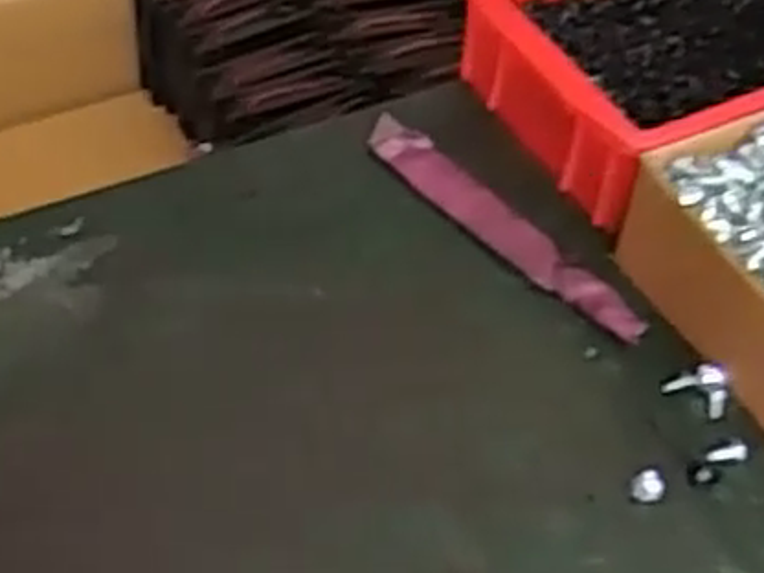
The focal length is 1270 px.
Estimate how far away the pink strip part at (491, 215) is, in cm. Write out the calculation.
Edge pixels: (373, 125), (639, 341)
Real span ~ 13.8 cm
Span in the image = sqrt((639 - 373)**2 + (341 - 125)**2) = 343 px
Distance from the camera = focal length * real span / span in the image = 1270 * 13.8 / 343 = 51.1 cm
